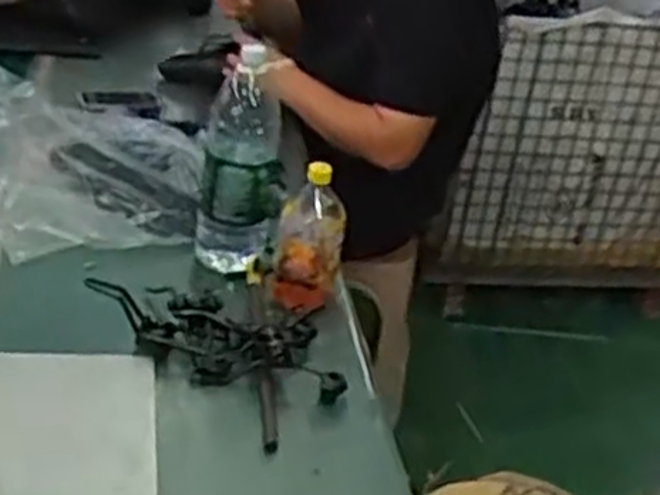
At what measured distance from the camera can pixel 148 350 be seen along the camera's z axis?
124.0cm

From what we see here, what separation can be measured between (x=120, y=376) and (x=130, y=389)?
31mm

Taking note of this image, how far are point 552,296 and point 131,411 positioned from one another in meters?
1.810

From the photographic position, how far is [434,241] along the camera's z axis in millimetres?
2559

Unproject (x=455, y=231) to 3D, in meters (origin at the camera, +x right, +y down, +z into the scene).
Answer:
(0.320, -0.041, 2.574)

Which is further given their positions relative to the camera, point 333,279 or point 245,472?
point 333,279

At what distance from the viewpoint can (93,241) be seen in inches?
57.65

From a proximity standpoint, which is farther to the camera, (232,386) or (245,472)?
(232,386)

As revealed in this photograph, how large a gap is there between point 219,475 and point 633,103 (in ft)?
5.779

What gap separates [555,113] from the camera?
2461mm

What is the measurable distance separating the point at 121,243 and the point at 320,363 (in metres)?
0.407

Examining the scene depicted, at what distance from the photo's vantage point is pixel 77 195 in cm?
149.0

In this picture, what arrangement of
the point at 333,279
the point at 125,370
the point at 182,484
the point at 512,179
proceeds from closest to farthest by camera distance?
the point at 182,484 < the point at 125,370 < the point at 333,279 < the point at 512,179

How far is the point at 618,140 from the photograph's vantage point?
2.538m

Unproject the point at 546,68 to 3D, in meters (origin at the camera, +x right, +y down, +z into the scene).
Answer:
(0.509, -0.419, 2.403)

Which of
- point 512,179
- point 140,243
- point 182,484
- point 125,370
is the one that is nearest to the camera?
point 182,484

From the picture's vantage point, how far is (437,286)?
2638 millimetres

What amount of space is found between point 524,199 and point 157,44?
98.5 cm

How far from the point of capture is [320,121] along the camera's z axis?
1.792 m

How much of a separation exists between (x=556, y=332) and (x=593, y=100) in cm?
62.6

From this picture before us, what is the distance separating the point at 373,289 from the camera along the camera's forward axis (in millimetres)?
2068

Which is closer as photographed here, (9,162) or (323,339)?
(323,339)

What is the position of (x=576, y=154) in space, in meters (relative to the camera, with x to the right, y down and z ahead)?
(0.612, -0.230, 2.527)
